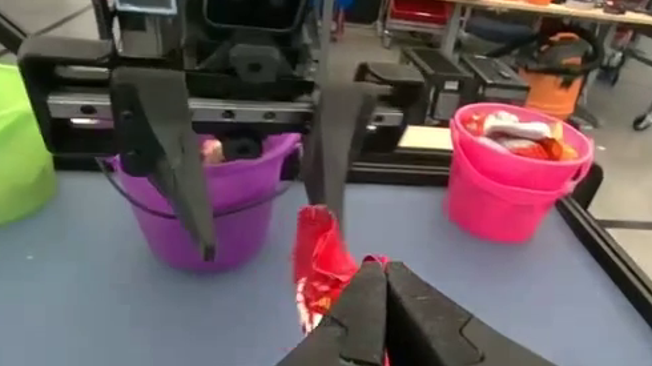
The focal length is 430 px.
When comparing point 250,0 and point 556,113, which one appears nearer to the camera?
point 250,0

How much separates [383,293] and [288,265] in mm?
344

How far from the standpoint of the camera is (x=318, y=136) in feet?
0.661

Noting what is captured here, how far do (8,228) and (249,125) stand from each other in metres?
0.350

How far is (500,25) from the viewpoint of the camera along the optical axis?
3242 millimetres

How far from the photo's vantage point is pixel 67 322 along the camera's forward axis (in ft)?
1.119

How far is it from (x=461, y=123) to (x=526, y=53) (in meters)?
2.757

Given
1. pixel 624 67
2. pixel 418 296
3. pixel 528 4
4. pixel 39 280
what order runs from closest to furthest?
pixel 418 296 → pixel 39 280 → pixel 528 4 → pixel 624 67

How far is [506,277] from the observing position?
43.5 cm

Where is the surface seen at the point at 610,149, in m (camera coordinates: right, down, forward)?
(1.923, -0.225, 2.843)

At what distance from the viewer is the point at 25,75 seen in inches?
6.75

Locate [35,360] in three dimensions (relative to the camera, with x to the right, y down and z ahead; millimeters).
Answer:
(-212, 129, 313)

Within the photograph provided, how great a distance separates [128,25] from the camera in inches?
94.29

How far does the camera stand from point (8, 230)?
423mm

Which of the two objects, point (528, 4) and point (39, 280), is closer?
point (39, 280)

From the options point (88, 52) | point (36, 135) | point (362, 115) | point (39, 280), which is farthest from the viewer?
point (36, 135)

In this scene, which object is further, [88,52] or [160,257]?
[160,257]

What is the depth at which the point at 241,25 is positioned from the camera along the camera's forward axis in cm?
20.6

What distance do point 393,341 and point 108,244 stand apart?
405mm

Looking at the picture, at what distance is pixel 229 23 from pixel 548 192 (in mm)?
362

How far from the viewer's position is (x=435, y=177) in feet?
1.861

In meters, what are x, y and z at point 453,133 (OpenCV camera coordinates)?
(0.138, -0.053, 0.466)

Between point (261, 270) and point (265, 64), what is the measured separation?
0.249 m
